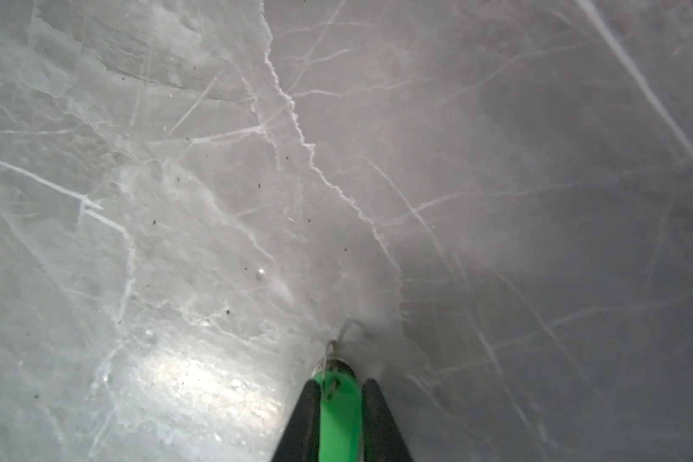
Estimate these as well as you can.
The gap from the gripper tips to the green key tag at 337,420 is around 8 millimetres.
